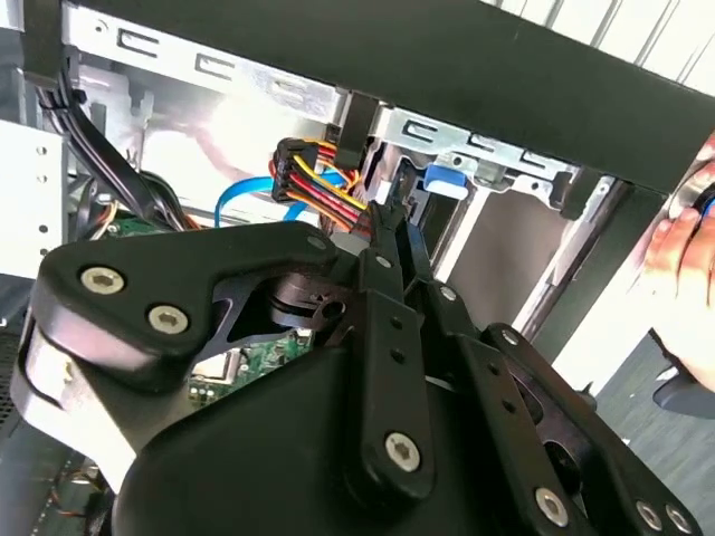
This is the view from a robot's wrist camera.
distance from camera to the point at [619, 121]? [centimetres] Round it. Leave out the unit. 15
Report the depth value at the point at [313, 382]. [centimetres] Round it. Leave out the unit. 8
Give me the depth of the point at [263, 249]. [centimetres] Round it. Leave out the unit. 10
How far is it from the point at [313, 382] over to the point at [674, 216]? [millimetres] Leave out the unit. 413
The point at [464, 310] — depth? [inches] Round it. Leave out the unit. 5
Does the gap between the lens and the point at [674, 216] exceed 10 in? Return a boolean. true
